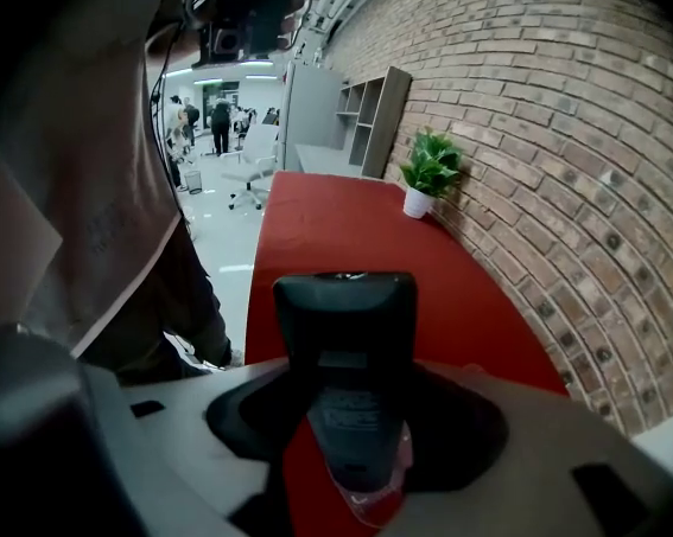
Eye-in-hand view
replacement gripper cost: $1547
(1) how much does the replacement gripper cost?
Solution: the replacement gripper costs $1547.
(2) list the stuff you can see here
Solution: red table, potted plant, brick wall, shelves, office chair, waste bin, people, dark boxy object
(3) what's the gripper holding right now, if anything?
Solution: it looks like it's gripping a dark, boxy object with a lighter label on it.
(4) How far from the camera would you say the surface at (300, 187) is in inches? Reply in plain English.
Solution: Looks like 23.7 in.
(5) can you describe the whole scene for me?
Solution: a gripper is working over a red-covered table that runs along a brick wall, with a potted plant near the wall. someone is standing close by on the left. behind them is a bright office with a white chair, shelves and a few people in the background.
